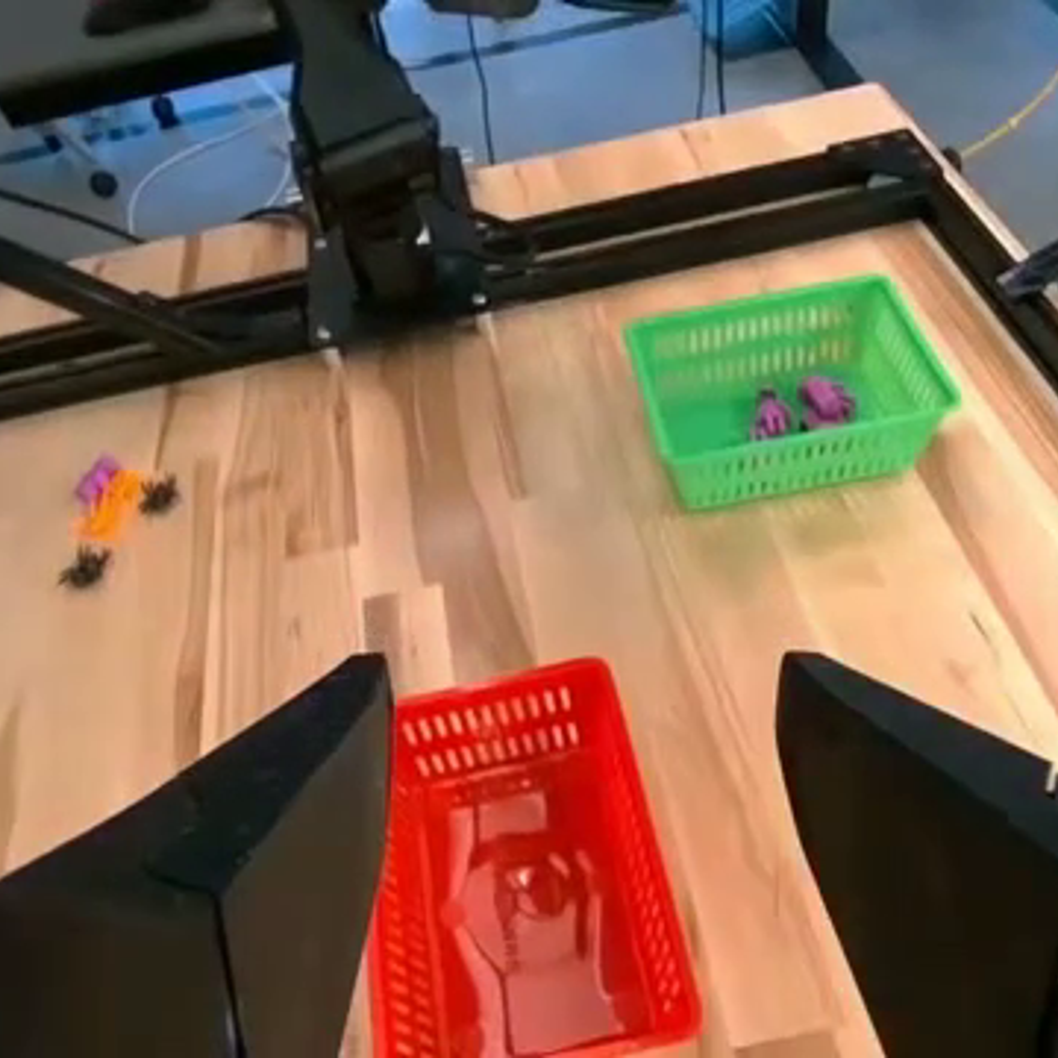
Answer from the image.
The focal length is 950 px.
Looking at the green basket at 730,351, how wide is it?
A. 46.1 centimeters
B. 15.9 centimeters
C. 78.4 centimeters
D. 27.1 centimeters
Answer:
B
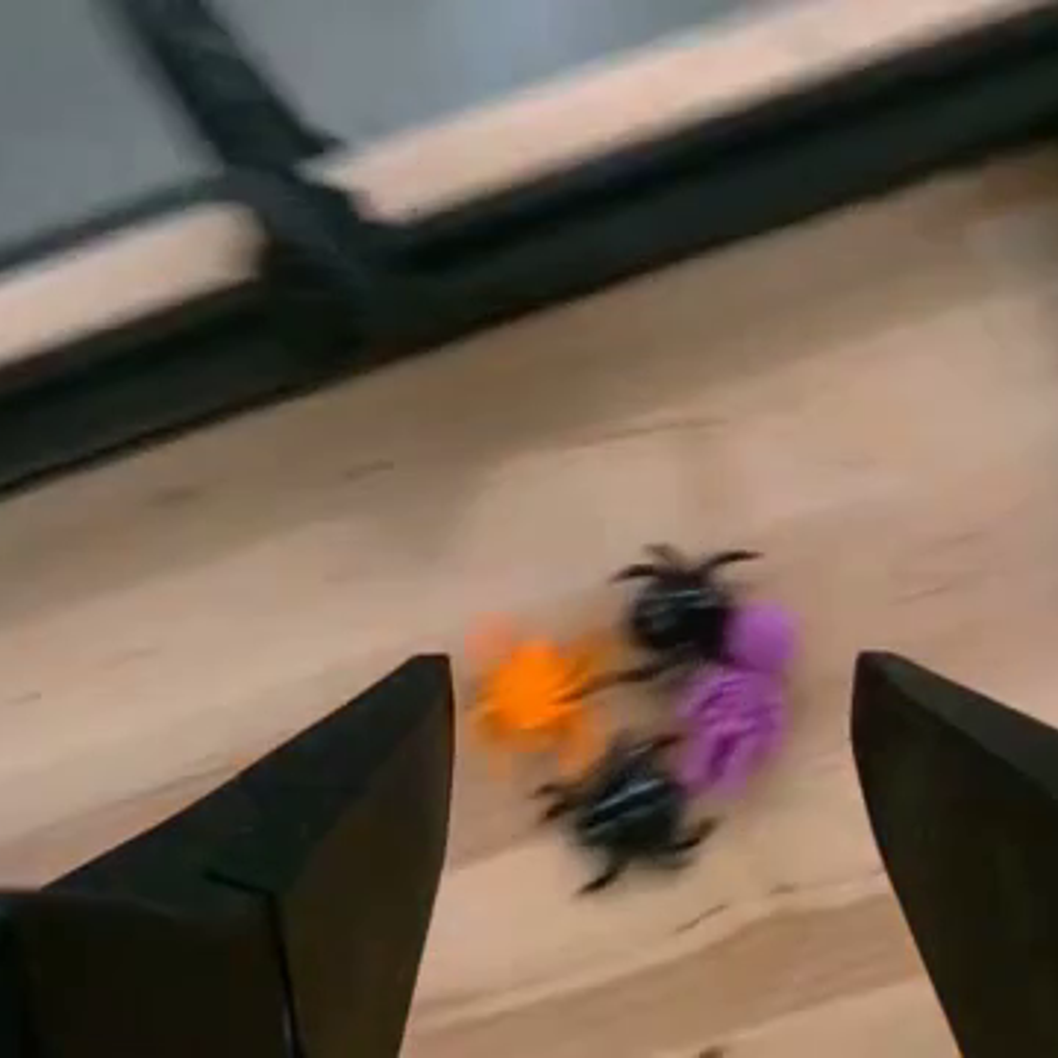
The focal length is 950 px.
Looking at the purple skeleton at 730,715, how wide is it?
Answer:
1.8 centimeters
